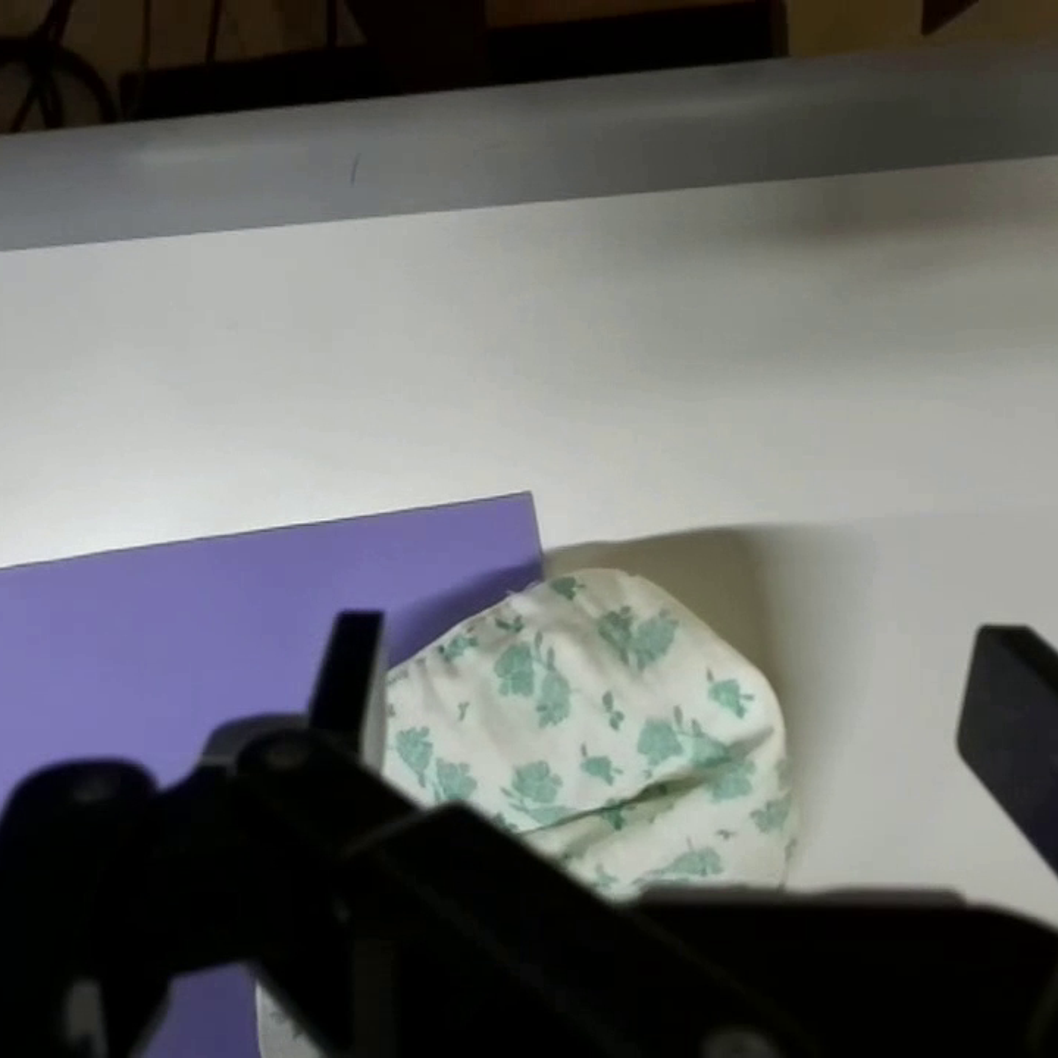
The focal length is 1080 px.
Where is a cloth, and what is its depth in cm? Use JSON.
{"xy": [581, 710], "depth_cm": 29.9}
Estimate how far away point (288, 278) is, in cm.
32.9
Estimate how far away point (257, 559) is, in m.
0.348
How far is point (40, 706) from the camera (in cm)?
36.1
